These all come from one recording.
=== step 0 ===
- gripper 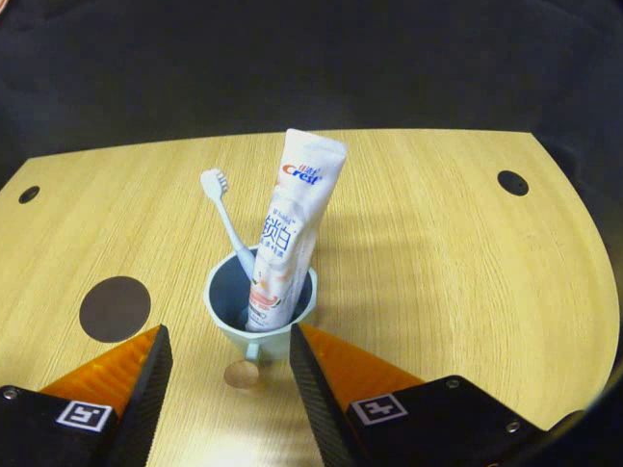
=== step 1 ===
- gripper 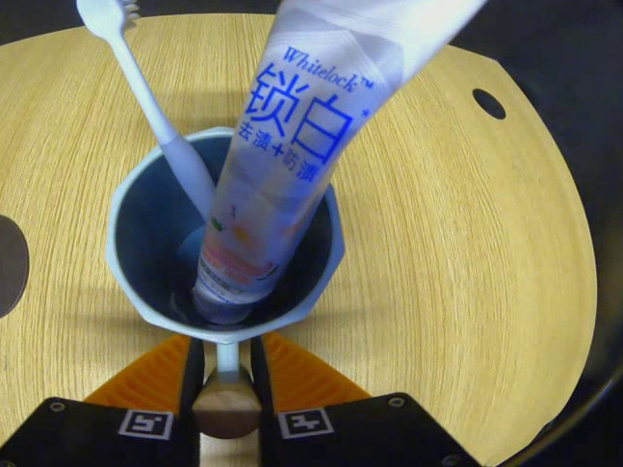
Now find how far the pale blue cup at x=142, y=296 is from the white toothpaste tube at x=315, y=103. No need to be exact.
About 84 mm, straight-line.
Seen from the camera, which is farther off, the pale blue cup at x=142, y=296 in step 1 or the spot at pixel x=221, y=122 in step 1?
The spot at pixel x=221, y=122 in step 1 is deeper.
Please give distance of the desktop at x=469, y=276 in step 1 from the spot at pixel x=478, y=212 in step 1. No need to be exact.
Just about 69 mm.
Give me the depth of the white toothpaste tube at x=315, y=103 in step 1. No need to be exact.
About 55 mm.
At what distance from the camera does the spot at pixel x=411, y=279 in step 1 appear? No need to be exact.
That's 222 mm.
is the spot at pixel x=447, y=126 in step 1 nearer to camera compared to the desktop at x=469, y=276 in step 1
No
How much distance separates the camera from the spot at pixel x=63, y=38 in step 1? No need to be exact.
217 mm.
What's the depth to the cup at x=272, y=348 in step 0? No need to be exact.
Approximately 214 mm.
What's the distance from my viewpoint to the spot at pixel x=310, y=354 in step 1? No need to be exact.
I'd say 123 mm.
